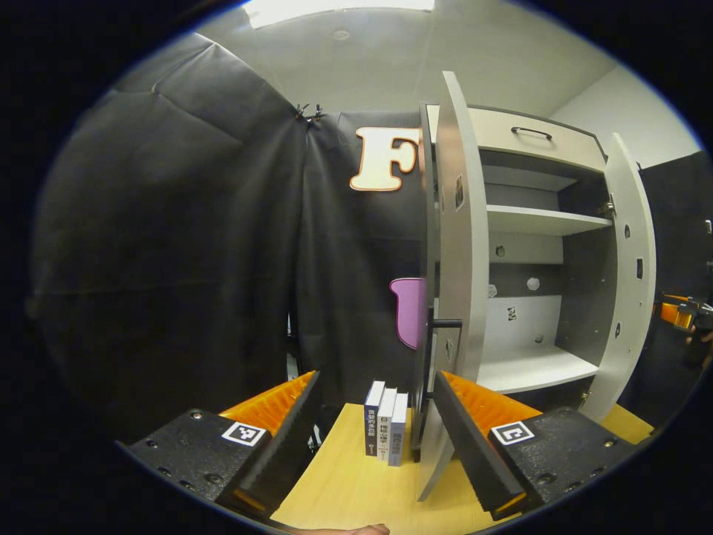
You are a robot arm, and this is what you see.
[request] What's the 3D distance the cabinet at pixel column 535, row 223 to the spot at pixel column 229, row 200? A rough figure will do. Reply in plain English.
[reply] The vector from the cabinet at pixel column 535, row 223 to the spot at pixel column 229, row 200 has a length of 74 cm.
[request] please estimate depth for the spot at pixel column 408, row 233
A rough figure will do. Reply in plain English.
[reply] The spot at pixel column 408, row 233 lies at roughly 76 cm from the camera.
[request] I need to know which is nearer the camera, the spot at pixel column 301, row 160 or the cabinet at pixel column 535, row 223. Reply in plain English.
[reply] Of the spot at pixel column 301, row 160 and the cabinet at pixel column 535, row 223, the shallower in depth is the cabinet at pixel column 535, row 223.
[request] camera-to-spot at pixel column 344, row 96 minus camera-to-spot at pixel column 229, row 200? A rough figure will do. Reply in plain English.
[reply] How much farther the spot at pixel column 344, row 96 is than the spot at pixel column 229, row 200 from the camera: 38 cm.
[request] So how far away from us is the spot at pixel column 519, row 426 in this picture? A rough figure will do. Reply in plain English.
[reply] The distance between the lens and the spot at pixel column 519, row 426 is 5 cm.
